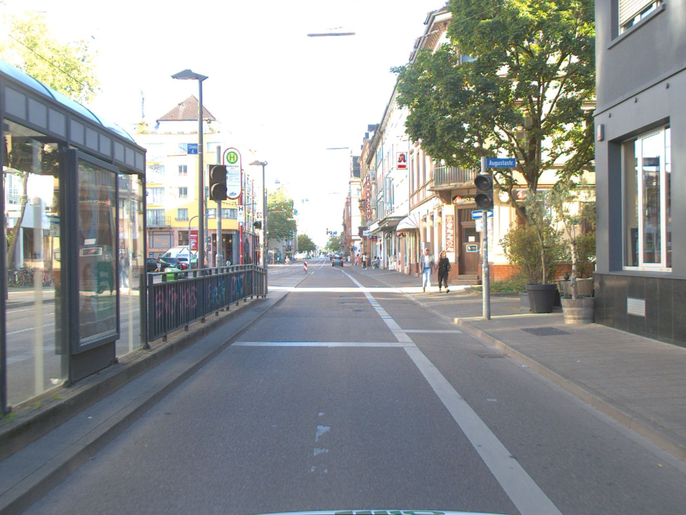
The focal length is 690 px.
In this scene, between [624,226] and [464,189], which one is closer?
[624,226]

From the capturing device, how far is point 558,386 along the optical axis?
8.13 m

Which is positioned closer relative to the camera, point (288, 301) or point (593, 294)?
point (593, 294)

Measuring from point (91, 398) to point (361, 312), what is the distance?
12.0m

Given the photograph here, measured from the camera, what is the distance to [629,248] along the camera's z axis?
13.0 meters

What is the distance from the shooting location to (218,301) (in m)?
14.1

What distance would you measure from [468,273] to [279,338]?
65.6ft

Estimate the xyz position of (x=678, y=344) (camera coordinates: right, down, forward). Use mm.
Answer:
(4911, 1211, 10072)

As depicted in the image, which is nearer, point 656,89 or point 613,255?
point 656,89

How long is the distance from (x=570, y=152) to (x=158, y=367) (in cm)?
2106

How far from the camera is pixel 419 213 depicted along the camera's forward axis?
41487 mm

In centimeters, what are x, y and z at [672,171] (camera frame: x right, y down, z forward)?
(528, -132, 1101)

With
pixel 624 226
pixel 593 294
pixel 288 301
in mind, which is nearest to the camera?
pixel 624 226

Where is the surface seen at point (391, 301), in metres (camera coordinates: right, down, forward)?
(1.60, 1.37, 22.86)

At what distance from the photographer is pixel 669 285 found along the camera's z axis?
34.8 feet

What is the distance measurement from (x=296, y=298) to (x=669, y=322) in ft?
50.0

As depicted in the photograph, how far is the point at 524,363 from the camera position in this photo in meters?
9.70

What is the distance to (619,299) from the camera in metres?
12.8

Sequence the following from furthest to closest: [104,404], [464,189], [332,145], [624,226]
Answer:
[332,145] > [464,189] > [624,226] > [104,404]

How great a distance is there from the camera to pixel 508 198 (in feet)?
86.8

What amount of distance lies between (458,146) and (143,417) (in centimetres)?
2109

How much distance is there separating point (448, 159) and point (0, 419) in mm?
24249

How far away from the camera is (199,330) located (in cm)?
1147
